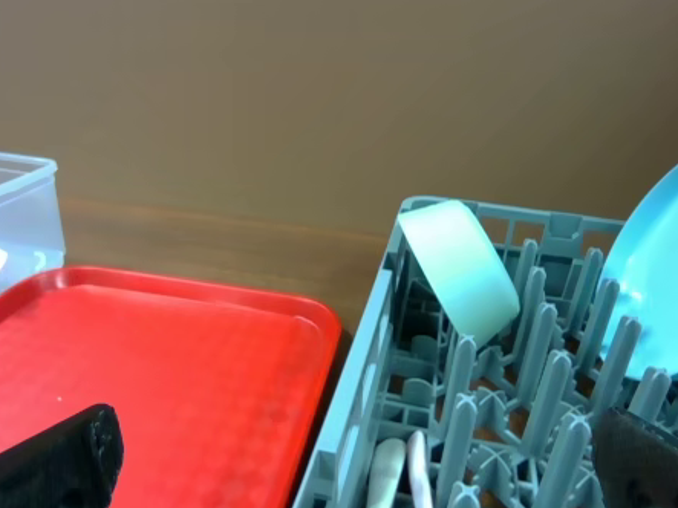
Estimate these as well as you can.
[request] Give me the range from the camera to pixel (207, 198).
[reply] I'd say 65.4 centimetres.
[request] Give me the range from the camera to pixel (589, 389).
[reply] I'd say 37.2 centimetres.
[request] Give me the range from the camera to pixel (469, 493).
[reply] I'd say 19.0 centimetres.
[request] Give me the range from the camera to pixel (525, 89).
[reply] I'd say 52.3 centimetres.
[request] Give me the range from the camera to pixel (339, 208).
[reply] I'd say 62.4 centimetres.
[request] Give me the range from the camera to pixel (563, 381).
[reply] I'd say 27.4 centimetres.
